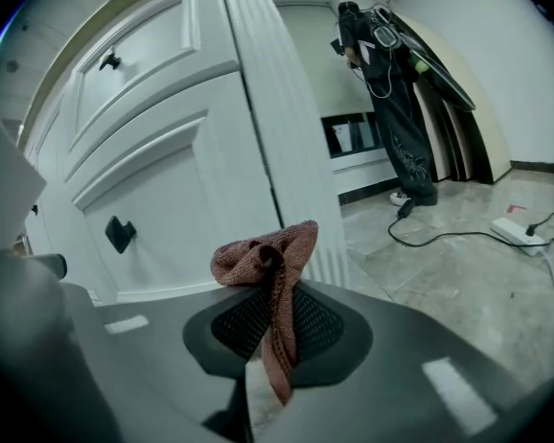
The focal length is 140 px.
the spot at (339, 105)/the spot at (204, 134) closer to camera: the spot at (204, 134)
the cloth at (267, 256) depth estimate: 9.3 cm
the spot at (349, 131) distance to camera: 116.9 cm
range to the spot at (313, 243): 10.1 cm
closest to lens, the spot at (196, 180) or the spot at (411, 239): the spot at (196, 180)
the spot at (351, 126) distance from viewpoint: 115.8 cm
